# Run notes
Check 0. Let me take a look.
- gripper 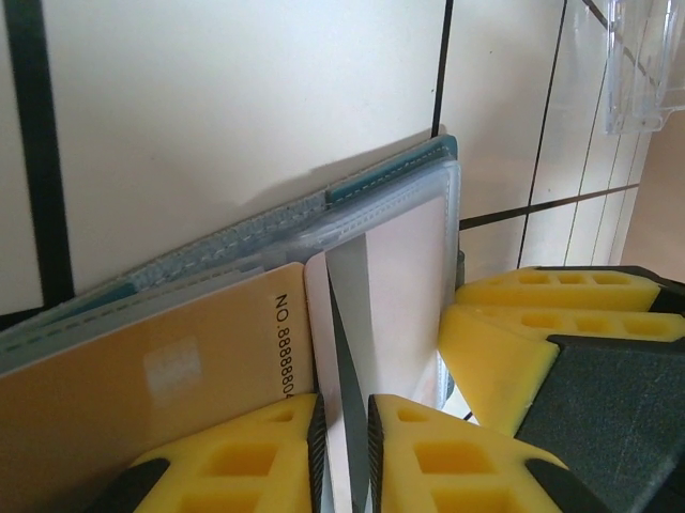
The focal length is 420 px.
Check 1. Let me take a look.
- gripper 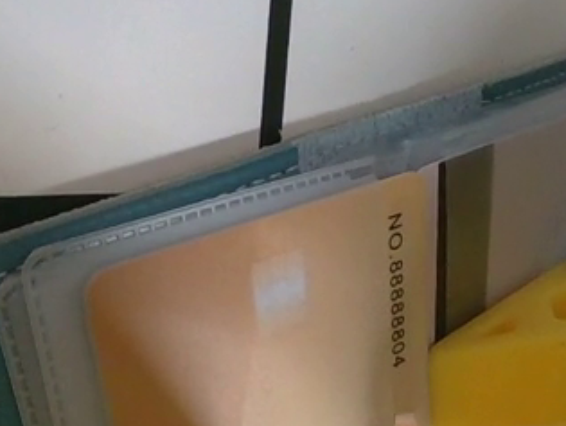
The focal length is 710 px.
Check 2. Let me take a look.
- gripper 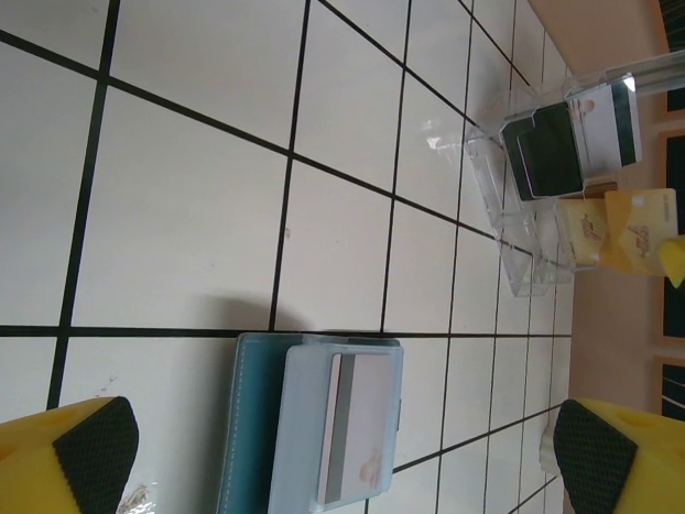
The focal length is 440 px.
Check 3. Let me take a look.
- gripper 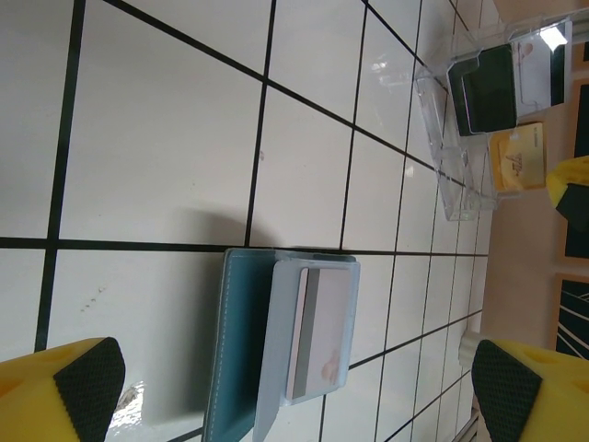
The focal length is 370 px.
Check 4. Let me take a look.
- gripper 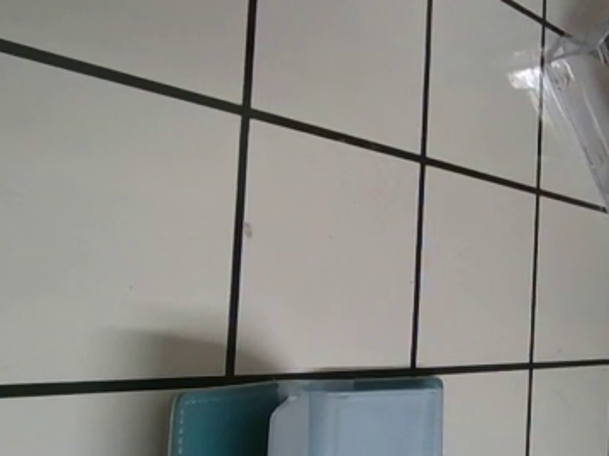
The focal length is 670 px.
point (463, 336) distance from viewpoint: 13.0 inches
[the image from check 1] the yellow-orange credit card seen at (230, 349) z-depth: 3.6 inches
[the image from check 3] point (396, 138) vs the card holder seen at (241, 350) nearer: The card holder seen at (241, 350)
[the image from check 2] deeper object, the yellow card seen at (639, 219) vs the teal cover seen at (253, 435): The yellow card
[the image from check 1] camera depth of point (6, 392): 2.9 inches
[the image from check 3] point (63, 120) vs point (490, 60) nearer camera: Point (63, 120)
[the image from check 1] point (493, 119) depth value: 5.0 inches
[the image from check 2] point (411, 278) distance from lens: 13.2 inches
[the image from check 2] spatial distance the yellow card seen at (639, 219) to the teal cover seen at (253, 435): 15.8 inches
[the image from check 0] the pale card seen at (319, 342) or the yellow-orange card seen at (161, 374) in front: The yellow-orange card
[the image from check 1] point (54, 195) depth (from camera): 3.1 inches
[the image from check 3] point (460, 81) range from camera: 14.6 inches
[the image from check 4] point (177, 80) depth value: 9.4 inches
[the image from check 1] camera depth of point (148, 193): 3.4 inches
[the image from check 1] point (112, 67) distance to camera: 3.2 inches
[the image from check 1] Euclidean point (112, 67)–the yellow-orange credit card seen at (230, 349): 1.5 inches
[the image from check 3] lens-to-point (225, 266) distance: 6.6 inches
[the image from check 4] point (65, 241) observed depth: 8.3 inches
